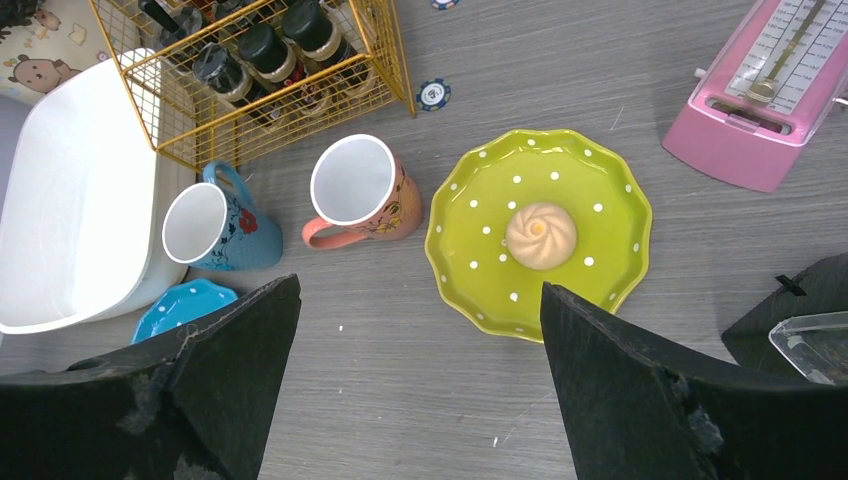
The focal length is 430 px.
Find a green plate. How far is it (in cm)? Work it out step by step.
Position in the image: (534, 167)
Opposite edges: (435, 273), (640, 189)
Size in the image = sqrt((640 - 435)**2 + (273 - 189)**2) = 222 px
Physical size ~ 19.1 cm
Distance = focal length * physical size / size in the image = 430 * 19.1 / 222 = 37.0 cm
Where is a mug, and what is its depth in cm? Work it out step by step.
Position in the image: (363, 190)
Opposite edges: (350, 136), (364, 238)
Size in the image = sqrt((364 - 350)**2 + (238 - 136)**2) = 103 px
Physical size ~ 9.0 cm
Distance = focal length * physical size / size in the image = 430 * 9.0 / 103 = 37.6 cm
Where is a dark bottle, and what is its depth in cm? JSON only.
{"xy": [219, 72], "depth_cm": 40.5}
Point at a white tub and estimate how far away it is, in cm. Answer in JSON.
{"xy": [89, 269], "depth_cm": 60.9}
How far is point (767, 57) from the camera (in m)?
0.263
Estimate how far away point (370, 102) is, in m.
0.502
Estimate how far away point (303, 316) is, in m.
0.468
